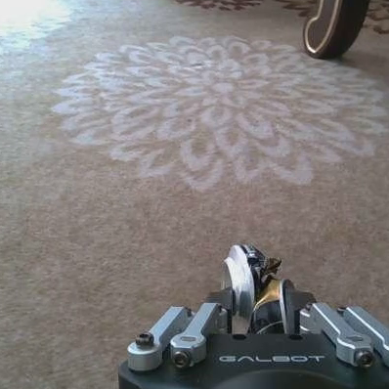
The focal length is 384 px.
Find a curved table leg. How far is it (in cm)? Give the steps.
Position in the image: (337, 16)
Opposite edges: (317, 8), (362, 23)
Size in pixels = √((362 - 317)² + (23 - 8)²) = 47 px
Physical size ≈ 7.4 cm
Distance from the camera = focal length · physical size / size in pixels = 384 · 7.4 / 47 = 60.5 cm
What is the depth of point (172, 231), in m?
0.32
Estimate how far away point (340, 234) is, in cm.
32.2
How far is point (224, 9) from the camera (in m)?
0.82
